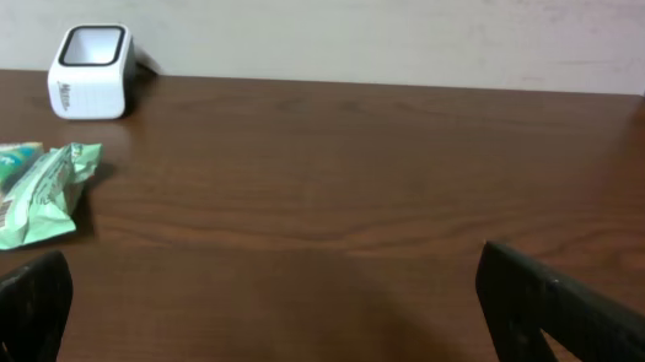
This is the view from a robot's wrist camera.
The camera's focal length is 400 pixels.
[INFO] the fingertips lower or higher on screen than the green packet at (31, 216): lower
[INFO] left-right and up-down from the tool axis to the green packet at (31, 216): left by 7.0 inches; down by 4.2 inches
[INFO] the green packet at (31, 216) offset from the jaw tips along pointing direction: 6.8 inches
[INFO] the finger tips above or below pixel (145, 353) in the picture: above
